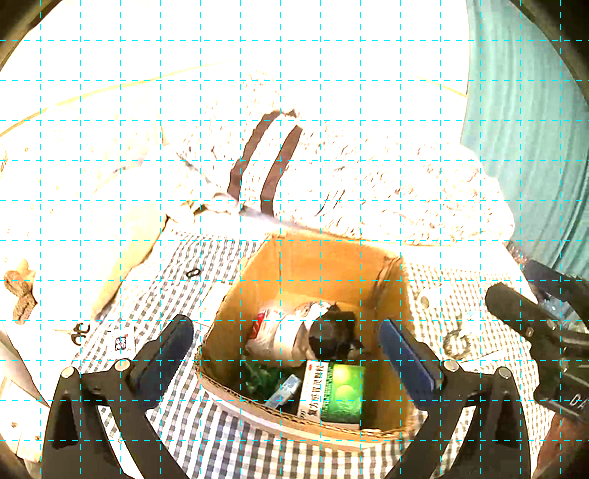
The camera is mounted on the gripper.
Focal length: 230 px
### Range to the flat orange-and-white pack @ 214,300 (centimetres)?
41.7

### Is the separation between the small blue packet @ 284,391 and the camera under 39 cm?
yes

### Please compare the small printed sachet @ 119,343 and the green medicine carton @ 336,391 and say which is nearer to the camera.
green medicine carton

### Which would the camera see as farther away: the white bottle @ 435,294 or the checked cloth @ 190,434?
white bottle

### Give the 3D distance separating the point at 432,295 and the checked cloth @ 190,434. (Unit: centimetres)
52.2

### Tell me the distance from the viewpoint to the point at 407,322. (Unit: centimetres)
24.4

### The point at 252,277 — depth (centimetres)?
33.2

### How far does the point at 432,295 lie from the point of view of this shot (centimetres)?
40.9

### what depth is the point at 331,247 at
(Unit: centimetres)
36.8

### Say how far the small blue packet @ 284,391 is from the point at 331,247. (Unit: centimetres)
23.3

